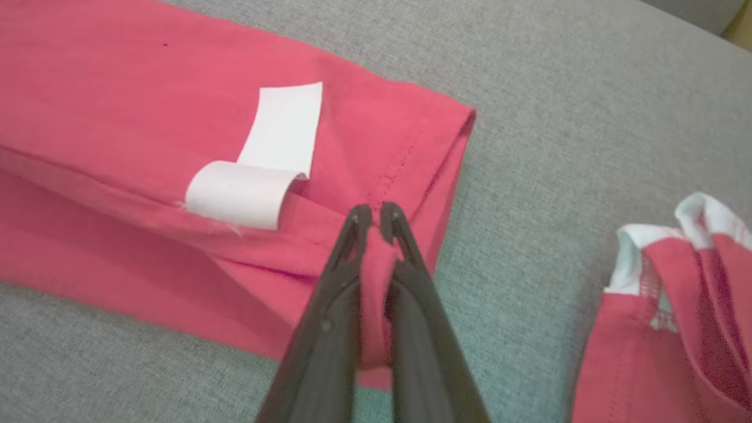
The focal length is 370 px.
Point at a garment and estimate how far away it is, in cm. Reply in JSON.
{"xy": [78, 88], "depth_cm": 14.2}
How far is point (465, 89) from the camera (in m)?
0.177
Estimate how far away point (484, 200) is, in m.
0.157
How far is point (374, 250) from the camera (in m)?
0.082
